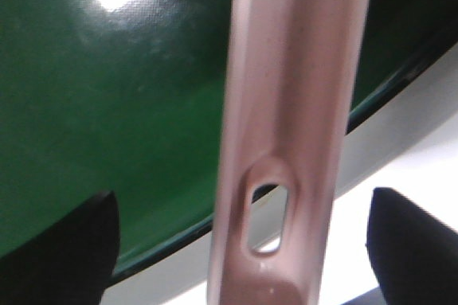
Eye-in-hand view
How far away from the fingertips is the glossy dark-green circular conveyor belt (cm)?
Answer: 10.1 centimetres.
